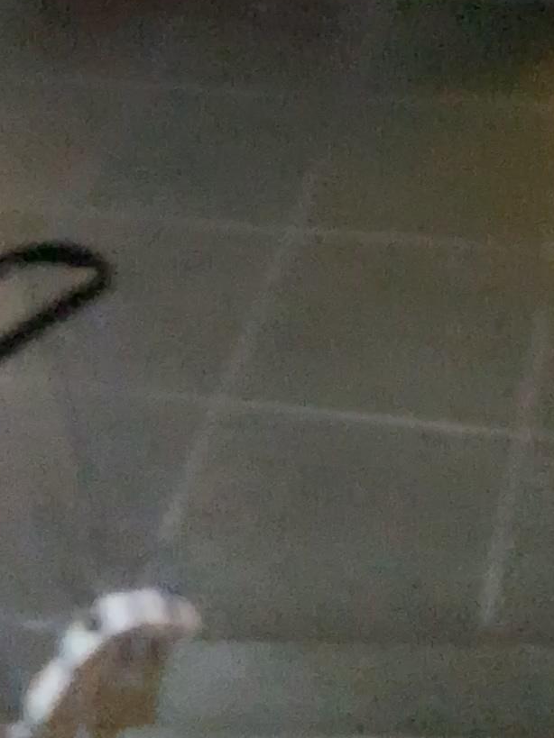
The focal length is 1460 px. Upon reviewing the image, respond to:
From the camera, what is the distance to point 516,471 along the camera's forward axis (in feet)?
10.7

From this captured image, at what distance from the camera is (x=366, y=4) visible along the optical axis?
4.83m

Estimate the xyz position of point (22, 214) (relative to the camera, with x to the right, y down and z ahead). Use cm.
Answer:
(-73, -45, 421)

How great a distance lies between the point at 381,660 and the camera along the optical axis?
2.77 meters

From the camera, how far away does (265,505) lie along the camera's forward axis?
3292 millimetres

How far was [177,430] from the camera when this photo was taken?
138 inches

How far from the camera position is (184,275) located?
3921mm

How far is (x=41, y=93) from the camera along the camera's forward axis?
472 centimetres

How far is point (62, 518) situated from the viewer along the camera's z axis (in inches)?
131

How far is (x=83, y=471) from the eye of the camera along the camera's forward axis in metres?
3.42
